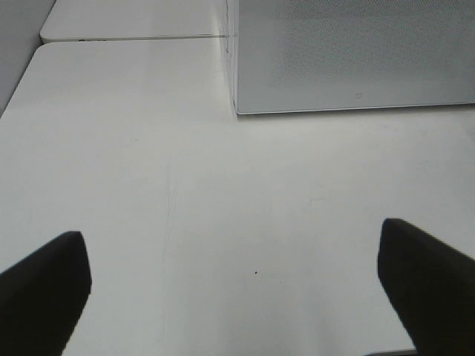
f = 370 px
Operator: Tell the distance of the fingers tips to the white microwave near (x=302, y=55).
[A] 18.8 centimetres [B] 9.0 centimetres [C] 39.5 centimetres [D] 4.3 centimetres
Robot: C
